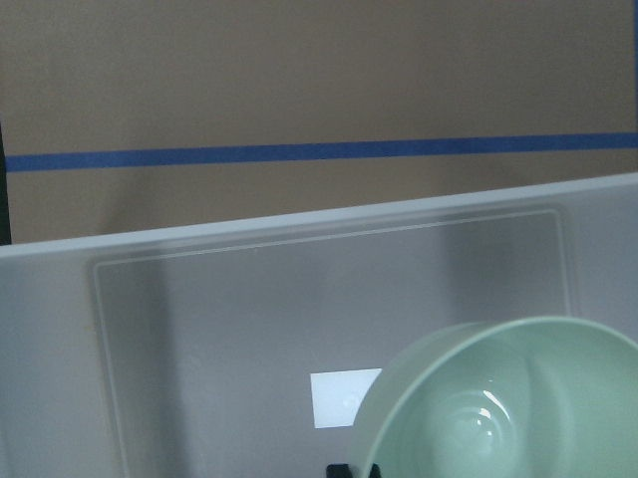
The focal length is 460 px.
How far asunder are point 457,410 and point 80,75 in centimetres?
28.0

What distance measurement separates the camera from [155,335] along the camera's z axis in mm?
286

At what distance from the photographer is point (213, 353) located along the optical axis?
0.288 metres

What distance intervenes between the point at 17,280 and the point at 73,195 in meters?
0.062

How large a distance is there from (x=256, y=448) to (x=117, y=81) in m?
0.242

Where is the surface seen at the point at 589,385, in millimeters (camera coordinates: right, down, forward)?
(113, 60, 193)

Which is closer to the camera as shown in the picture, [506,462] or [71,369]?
[506,462]

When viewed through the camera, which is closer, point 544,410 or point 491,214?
point 544,410

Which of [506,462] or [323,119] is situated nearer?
[506,462]

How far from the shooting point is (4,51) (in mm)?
275

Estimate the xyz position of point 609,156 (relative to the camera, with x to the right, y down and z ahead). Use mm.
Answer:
(185, -54, 295)

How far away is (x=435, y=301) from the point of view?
0.293 meters

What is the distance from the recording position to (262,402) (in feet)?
0.956

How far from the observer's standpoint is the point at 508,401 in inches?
8.28

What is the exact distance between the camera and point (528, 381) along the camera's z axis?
0.206 metres

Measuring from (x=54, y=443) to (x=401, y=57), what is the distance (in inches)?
12.67

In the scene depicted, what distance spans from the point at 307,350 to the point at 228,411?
0.063 meters

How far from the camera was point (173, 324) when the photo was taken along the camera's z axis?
11.27 inches

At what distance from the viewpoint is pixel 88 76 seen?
278mm

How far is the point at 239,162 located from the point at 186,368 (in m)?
0.132

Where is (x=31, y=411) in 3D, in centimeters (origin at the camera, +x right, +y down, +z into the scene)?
(-17.8, 10.5, 28.5)
